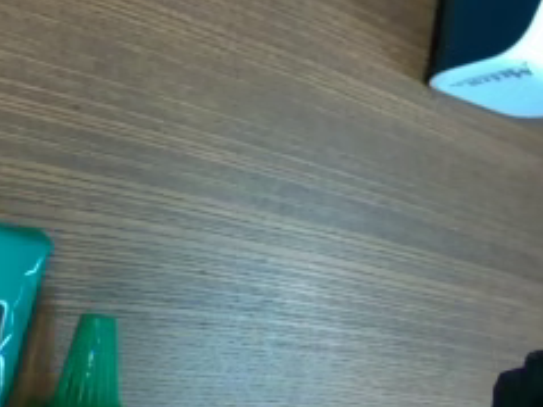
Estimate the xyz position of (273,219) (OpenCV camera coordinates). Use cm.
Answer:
(0.0, 0.6, 30.2)

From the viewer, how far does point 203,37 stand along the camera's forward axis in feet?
0.89

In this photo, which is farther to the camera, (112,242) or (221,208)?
(221,208)

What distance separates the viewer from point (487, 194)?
38.9 cm

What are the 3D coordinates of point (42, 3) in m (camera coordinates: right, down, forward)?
(-0.076, -0.066, 0.231)

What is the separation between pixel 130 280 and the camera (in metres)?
0.26

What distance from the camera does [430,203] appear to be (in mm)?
362

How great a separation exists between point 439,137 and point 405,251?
0.186 feet

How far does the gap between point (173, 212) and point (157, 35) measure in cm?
6.5

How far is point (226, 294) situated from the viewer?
11.43 inches

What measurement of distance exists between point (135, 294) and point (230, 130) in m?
0.07

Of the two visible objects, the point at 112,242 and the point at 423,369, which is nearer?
the point at 112,242

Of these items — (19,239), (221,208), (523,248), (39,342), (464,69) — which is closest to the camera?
(19,239)

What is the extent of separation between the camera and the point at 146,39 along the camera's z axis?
0.26 meters

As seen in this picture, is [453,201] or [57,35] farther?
[453,201]

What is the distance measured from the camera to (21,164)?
233 mm

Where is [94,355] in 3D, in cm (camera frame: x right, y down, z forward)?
(-5.7, 4.9, 23.6)

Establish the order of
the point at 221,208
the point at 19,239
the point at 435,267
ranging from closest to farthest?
the point at 19,239, the point at 221,208, the point at 435,267

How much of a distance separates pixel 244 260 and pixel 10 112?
0.364 ft

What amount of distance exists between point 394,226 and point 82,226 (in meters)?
0.15

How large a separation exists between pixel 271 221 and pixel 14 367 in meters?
0.12

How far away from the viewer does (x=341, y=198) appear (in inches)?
12.80

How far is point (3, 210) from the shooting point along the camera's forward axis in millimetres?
230
